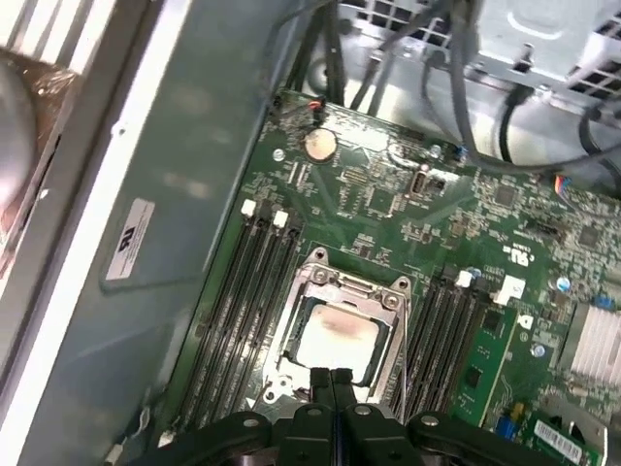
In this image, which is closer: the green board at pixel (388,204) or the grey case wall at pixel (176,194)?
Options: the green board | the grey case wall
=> the grey case wall
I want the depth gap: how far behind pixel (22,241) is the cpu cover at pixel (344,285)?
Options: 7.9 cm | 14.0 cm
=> 14.0 cm
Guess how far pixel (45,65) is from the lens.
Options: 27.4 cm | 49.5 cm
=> 27.4 cm
